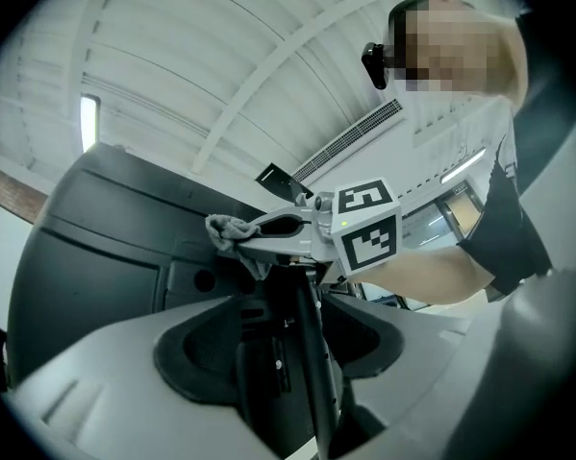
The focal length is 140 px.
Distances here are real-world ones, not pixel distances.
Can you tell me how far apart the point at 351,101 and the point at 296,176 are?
1.01 metres

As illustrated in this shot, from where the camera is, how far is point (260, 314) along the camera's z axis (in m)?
0.21

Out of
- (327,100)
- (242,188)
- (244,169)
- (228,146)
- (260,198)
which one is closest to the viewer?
(327,100)

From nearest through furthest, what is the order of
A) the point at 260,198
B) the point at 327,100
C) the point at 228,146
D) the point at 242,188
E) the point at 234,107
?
the point at 234,107, the point at 327,100, the point at 228,146, the point at 242,188, the point at 260,198

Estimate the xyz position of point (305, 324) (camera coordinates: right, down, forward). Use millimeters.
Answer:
(31, 163, 226)

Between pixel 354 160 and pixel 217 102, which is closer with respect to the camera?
pixel 217 102

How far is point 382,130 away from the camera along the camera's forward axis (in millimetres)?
1149

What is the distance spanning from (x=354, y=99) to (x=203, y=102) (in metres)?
1.45

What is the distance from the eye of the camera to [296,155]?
1638 mm

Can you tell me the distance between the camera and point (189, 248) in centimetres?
17.9

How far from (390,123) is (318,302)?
174.5cm

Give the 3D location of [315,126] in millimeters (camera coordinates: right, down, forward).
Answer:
(305, -1107, 1343)

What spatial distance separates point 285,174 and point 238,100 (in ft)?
3.30

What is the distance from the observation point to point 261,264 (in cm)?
19.6

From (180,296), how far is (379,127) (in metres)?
1.77

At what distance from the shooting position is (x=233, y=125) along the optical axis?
1188mm

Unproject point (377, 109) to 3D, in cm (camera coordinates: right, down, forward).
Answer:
(85.3, -112.4, 100.8)

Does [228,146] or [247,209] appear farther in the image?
[228,146]

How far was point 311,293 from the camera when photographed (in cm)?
25.0

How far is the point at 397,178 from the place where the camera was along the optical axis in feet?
7.53

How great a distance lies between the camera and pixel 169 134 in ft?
3.50

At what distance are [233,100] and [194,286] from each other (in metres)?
1.39

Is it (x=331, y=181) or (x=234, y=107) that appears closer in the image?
(x=234, y=107)
